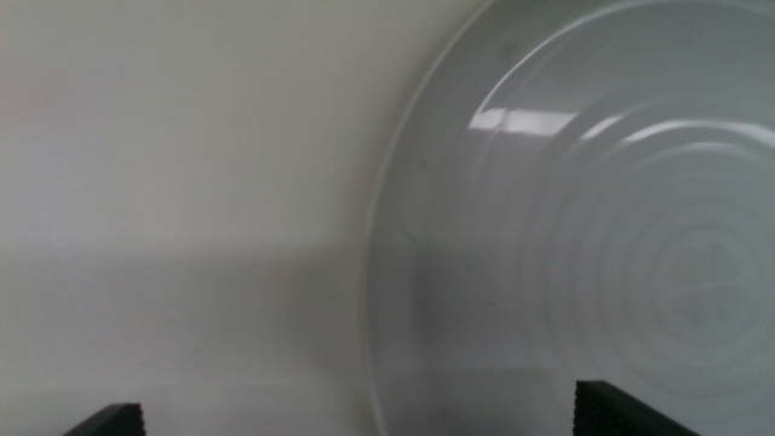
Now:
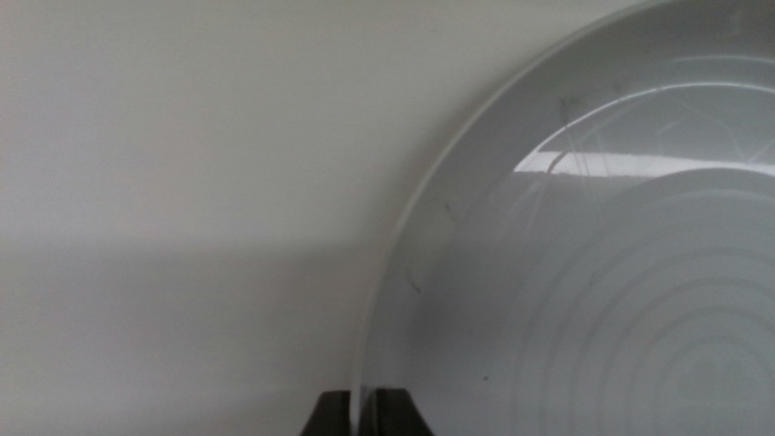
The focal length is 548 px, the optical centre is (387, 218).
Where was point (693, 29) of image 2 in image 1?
out of view
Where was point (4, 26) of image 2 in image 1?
out of view
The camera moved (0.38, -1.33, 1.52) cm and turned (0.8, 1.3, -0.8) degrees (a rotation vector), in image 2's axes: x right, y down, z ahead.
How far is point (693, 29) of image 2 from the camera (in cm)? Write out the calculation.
Same point in image 1: out of view, so can't triangulate
Estimated depth ≈ 12.4 cm
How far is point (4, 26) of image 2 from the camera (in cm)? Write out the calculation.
Same point in image 1: out of view, so can't triangulate
Estimated depth ≈ 10.9 cm
